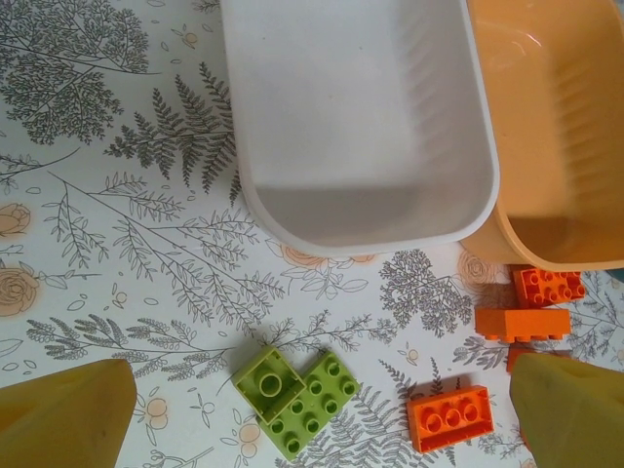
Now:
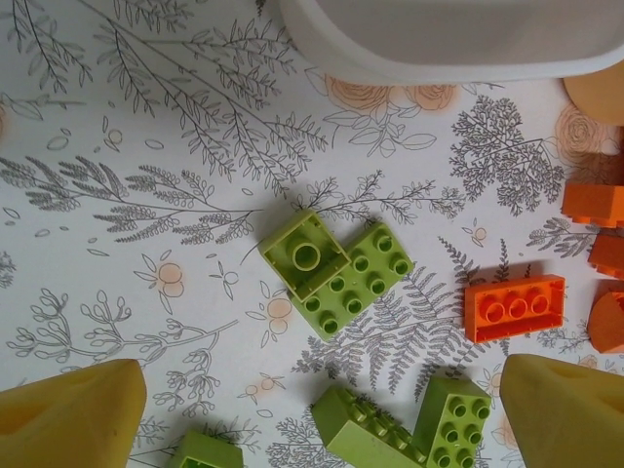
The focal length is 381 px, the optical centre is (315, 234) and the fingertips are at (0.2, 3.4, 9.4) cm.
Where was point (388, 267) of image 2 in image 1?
[338, 389]
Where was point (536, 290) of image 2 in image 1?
[467, 399]
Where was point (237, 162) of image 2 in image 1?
[215, 311]
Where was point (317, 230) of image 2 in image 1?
[278, 362]
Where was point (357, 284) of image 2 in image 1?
[314, 405]
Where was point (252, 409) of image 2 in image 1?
out of view
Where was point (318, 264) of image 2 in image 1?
[280, 390]
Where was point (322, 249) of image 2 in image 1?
[283, 377]
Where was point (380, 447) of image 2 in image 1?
out of view
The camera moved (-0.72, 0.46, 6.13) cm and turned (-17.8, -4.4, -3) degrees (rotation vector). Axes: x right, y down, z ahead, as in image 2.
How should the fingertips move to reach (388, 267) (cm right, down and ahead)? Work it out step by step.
Match in image 1: (338, 389)
Lens distortion: small
Corrected for the turn = (338, 389) rotated by (17.8, 4.4, 3) degrees = (360, 265)
Parallax in x = 360 − 388 = -28 px
Pixels from centre = 360 − 315 = 45 px
Depth = (focal length × move right − pixels from centre × move ahead) / parallax = (381 × (-0.72) − 45 × 6.13) / (-28) = (-274.32 − 275.85) / (-28) = -550.17 / (-28) = 19.6 cm
Right of the camera = (x − centre x) × depth / focal length = (388 − 315) × 19.6 / 381 = 3.8 cm
Down from the camera = (y − centre y) × depth / focal length = (267 − 234) × 19.6 / 381 = 1.7 cm
From the fingertips = (right, down, depth) − fingertips = (3.8, 1.7, 19.6) − (0.2, 3.4, 9.4) = (3.6, -1.7, 10.2) cm
Between the fingers? no
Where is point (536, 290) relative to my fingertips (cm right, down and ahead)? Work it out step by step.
Match in image 1: (467, 399)
Lens distortion: small
Corrected for the turn = (467, 399) rotated by (17.8, 4.4, 3) degrees = (482, 282)
Parallax in x = 482 − 536 = -54 px
Pixels from centre = 482 − 315 = 167 px
Depth = (focal length × move right − pixels from centre × move ahead) / parallax = (381 × (-0.72) − 167 × 6.13) / (-54) = (-274.32 − 1023.71) / (-54) = -1298.03 / (-54) = 24.0 cm
Right of the camera = (x − centre x) × depth / focal length = (536 − 315) × 24.0 / 381 = 13.9 cm
Down from the camera = (y − centre y) × depth / focal length = (290 − 234) × 24.0 / 381 = 3.5 cm
From the fingertips = (right, down, depth) − fingertips = (13.9, 3.5, 24.0) − (0.2, 3.4, 9.4) = (13.7, 0.1, 14.6) cm
Between the fingers? no
